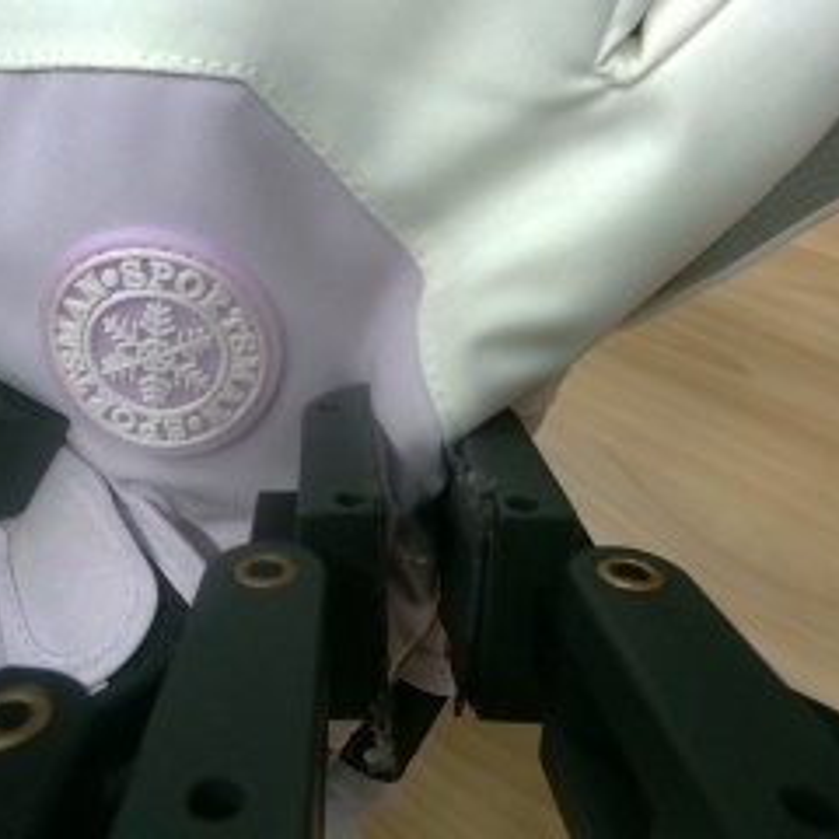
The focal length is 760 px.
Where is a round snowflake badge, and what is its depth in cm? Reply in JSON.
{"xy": [162, 351], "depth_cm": 9.4}
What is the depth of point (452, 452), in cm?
9.6
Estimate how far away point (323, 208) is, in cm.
8.8
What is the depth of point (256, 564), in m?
0.070
